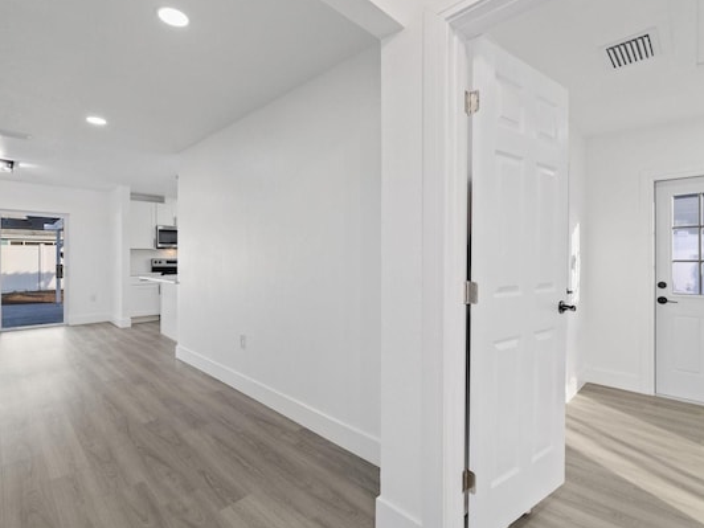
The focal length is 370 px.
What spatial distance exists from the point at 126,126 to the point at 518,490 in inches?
170

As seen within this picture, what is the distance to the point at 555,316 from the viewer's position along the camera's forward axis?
6.39ft

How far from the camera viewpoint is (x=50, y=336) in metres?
5.84

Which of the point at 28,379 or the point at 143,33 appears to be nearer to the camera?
the point at 143,33

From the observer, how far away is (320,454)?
2386 millimetres

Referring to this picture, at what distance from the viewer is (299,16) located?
2032mm

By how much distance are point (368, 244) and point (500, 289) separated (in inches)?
36.0

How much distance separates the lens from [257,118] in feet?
10.7

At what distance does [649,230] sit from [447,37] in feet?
10.7

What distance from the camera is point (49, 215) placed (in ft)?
21.8

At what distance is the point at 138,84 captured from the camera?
2.81m

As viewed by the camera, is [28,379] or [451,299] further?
[28,379]

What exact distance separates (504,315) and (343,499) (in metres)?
1.28

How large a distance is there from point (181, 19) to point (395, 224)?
169 centimetres

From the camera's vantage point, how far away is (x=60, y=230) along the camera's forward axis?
7.21 meters

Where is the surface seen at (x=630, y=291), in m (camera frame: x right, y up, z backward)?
(2.74, -0.27, -3.66)

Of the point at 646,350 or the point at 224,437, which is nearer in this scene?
the point at 224,437

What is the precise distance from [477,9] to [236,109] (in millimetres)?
2423

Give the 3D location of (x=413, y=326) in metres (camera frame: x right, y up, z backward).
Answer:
(0.27, -0.27, -1.60)

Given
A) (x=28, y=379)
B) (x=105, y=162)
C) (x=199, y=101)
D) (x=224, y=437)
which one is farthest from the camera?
(x=105, y=162)

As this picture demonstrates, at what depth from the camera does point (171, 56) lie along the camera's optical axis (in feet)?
7.98

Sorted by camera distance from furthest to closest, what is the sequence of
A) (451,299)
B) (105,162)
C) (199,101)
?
(105,162) > (199,101) > (451,299)

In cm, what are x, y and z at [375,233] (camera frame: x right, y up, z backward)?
(14, 19, -229)
